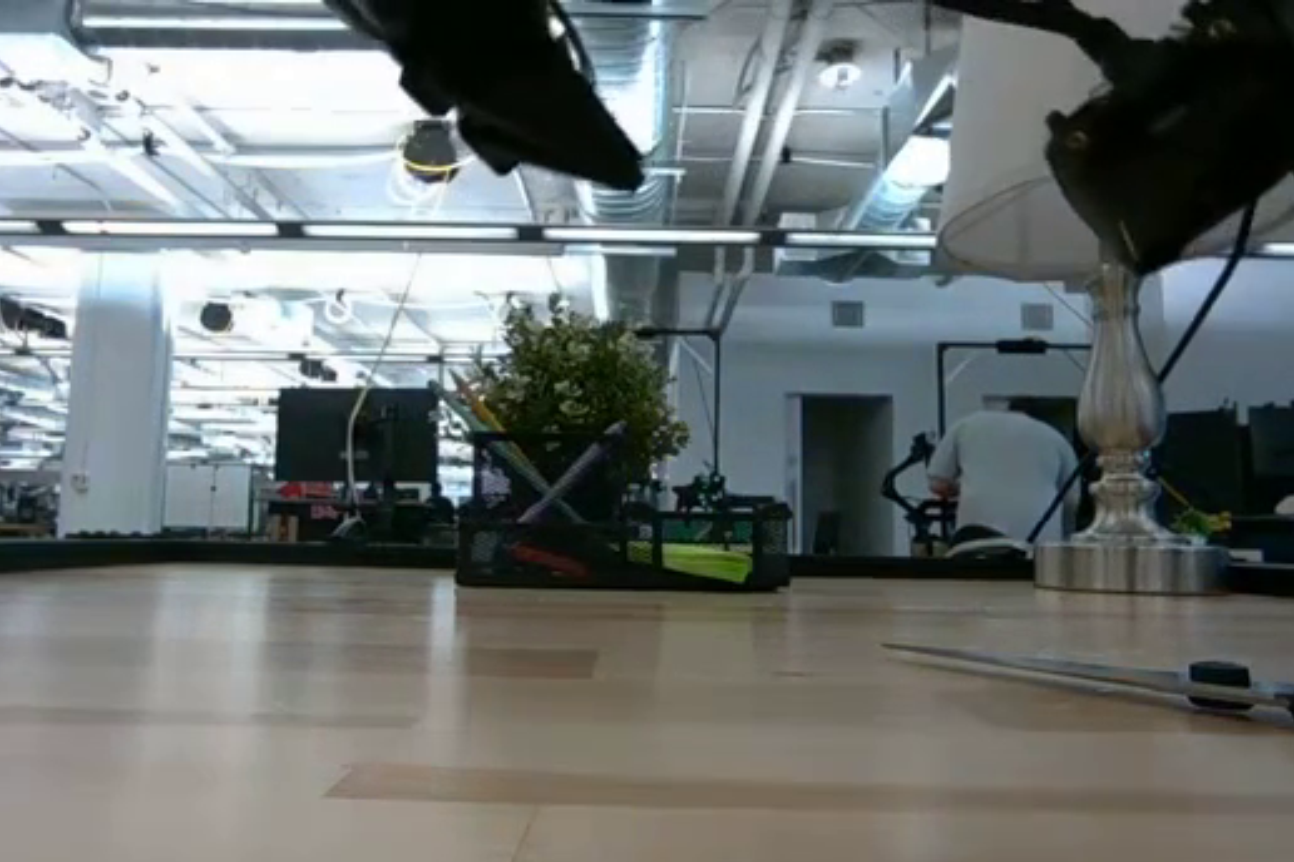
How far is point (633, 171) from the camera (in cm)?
33.7
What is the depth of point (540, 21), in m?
0.29
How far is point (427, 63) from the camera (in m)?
0.28
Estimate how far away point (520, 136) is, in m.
0.35
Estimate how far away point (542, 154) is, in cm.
34.3
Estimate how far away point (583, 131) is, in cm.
30.2
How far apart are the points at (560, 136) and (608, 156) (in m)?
0.02
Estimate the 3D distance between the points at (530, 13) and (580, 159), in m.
0.06
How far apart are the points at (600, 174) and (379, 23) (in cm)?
10.6
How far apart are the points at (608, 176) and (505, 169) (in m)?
0.10
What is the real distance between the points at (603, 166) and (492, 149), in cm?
5.6
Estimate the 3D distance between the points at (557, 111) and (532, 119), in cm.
1.0
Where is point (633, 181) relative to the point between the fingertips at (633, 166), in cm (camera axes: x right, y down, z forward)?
0.0, 0.1, 1.4
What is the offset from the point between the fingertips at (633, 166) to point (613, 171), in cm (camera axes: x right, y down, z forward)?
-0.8, -0.3, 1.4
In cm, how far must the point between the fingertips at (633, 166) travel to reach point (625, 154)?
1.8
